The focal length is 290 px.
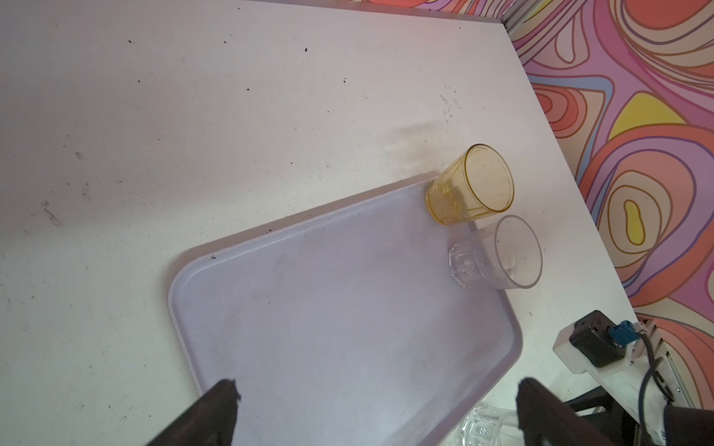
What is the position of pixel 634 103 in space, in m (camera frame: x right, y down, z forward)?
(0.551, -0.222, 0.545)

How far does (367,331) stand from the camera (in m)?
0.32

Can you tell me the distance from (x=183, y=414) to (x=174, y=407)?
214 millimetres

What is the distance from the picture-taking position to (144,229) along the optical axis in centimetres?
27.0

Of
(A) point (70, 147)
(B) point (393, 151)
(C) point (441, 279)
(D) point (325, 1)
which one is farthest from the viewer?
(D) point (325, 1)

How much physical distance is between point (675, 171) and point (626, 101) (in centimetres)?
15.7

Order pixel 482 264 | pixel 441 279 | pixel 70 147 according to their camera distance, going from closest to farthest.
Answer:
pixel 70 147, pixel 482 264, pixel 441 279

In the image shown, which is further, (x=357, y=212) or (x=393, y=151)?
(x=393, y=151)

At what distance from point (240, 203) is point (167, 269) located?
86 millimetres

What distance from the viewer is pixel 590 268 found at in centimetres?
55.0

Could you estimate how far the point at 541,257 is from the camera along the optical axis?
350 millimetres

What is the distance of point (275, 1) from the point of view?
1.361ft

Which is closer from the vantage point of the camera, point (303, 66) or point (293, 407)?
point (293, 407)

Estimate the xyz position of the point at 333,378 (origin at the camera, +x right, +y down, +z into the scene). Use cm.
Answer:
(-2.3, 14.8, 29.6)

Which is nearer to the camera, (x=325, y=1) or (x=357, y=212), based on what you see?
(x=357, y=212)

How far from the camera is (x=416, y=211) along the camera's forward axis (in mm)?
399

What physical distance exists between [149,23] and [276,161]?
0.585 ft

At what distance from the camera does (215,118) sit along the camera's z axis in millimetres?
323

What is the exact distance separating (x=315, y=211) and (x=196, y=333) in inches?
6.23

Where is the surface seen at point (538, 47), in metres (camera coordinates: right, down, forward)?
(0.427, -0.383, 0.663)

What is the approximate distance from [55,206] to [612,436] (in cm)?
49.4

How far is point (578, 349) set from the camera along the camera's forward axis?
0.24m

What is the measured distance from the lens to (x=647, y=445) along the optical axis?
0.21 m
